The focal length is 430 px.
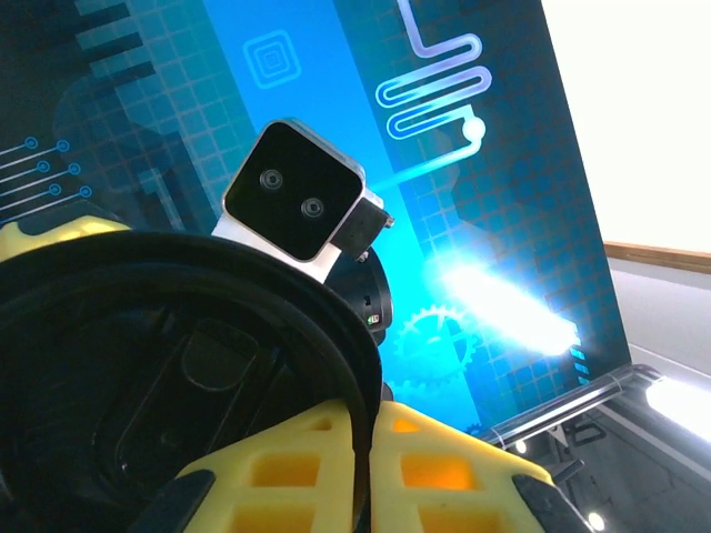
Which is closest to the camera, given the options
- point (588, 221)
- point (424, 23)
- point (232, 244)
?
point (232, 244)

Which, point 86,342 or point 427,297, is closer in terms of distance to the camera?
point 86,342

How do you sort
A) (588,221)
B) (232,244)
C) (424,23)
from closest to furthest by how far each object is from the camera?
(232,244), (424,23), (588,221)

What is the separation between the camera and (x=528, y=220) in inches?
31.42

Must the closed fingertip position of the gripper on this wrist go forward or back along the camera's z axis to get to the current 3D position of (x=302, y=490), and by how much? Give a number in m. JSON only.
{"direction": "back", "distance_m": 0.034}

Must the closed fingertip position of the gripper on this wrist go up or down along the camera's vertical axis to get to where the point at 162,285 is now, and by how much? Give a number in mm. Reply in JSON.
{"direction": "up", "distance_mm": 31}

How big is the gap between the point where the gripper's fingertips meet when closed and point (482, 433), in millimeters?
841

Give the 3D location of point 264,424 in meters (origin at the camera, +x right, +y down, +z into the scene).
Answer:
(-0.020, 0.034, 0.093)

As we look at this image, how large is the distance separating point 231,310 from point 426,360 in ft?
2.481

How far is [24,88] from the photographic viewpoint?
2.069ft

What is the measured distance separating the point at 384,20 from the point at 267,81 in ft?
0.714

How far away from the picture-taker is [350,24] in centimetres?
69.3

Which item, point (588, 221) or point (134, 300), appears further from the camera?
point (588, 221)

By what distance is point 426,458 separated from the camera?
0.070 metres

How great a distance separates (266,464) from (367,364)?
24 mm

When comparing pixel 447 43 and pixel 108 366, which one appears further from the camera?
pixel 447 43

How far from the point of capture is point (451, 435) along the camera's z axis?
0.240 ft

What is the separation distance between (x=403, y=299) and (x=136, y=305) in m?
0.708

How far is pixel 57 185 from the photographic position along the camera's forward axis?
0.656 meters

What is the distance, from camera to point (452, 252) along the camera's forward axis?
78.3 cm

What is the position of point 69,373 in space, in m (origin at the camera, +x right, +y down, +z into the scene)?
(-0.057, 0.022, 0.085)

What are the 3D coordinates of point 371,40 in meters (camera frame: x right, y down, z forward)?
(0.026, -0.368, 0.702)

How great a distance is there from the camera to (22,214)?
0.654 metres

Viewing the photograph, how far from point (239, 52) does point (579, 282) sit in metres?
0.740

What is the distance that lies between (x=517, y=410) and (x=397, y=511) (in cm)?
90.9

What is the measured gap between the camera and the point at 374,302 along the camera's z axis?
252 millimetres

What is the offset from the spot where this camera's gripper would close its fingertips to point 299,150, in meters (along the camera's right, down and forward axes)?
(-0.022, -0.077, 0.065)
